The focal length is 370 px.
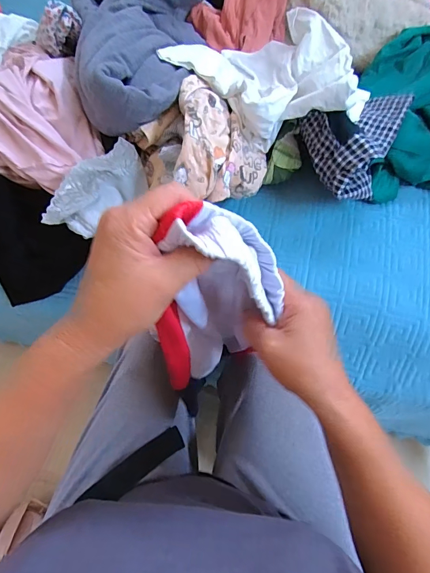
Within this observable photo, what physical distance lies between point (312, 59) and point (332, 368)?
0.527 metres

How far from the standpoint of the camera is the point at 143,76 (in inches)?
24.60

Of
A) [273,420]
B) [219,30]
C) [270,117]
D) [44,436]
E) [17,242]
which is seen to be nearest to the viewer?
[44,436]

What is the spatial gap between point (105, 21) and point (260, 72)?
0.290m

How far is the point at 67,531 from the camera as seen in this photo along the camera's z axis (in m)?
0.273

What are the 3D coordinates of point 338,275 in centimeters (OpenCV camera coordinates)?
(20.9, -1.9, 62.9)

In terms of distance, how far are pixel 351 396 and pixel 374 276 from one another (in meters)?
0.363

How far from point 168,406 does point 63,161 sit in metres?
0.436

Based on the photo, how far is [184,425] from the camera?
54.1cm

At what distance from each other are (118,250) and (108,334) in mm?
55

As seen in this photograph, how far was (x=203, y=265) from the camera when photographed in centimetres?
25.4

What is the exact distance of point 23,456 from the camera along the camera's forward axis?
0.955 feet

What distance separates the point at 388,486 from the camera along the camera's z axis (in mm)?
290

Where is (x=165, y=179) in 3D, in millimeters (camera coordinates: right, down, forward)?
(-84, -180, 624)

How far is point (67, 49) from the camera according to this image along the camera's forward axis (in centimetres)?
76.7

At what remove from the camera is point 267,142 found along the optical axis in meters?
0.654

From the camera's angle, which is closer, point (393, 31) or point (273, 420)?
point (273, 420)

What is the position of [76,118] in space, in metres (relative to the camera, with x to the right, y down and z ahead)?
(-0.239, -0.291, 0.641)

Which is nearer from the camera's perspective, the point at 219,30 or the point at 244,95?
the point at 244,95

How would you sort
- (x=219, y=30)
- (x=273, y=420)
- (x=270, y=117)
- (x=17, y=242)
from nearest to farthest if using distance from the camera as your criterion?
(x=273, y=420)
(x=270, y=117)
(x=17, y=242)
(x=219, y=30)

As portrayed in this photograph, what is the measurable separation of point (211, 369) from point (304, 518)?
197 millimetres

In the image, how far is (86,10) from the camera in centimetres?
69.2

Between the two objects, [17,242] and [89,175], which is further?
[17,242]
